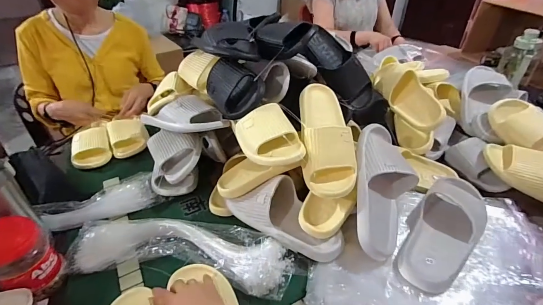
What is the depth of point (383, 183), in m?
0.56
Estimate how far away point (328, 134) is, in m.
0.57
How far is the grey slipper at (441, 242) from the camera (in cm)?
58.7
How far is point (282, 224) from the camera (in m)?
0.56
